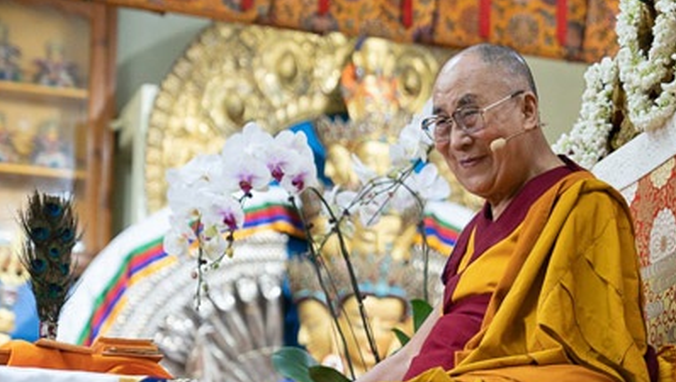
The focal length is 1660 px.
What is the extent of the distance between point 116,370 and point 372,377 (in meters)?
0.67

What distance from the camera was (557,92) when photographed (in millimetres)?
8776

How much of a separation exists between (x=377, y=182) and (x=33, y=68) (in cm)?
428

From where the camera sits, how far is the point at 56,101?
313 inches

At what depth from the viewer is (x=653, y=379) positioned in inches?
115

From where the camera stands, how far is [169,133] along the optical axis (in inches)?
310

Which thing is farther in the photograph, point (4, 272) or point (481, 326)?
point (4, 272)

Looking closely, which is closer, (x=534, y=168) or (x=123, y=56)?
(x=534, y=168)

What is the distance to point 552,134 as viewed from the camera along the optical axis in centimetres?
876

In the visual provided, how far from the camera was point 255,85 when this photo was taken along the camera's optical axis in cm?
825

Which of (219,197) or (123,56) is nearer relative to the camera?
(219,197)

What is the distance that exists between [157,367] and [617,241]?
82 cm

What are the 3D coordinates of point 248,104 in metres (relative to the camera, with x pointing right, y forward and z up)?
(-0.43, 8.17, 0.42)

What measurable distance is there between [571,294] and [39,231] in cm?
91

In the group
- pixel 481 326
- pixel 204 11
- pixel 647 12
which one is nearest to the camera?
pixel 481 326

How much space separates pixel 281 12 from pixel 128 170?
4.39 ft

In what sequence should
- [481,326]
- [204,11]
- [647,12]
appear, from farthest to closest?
[204,11], [647,12], [481,326]

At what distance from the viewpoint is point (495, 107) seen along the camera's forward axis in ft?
10.3

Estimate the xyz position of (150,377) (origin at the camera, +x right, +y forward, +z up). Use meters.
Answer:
(-0.29, 2.57, -0.29)

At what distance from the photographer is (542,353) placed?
271 cm

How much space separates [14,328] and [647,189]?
457 centimetres

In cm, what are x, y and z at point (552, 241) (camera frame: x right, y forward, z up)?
(37, 284, -9)

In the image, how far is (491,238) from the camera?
307 centimetres
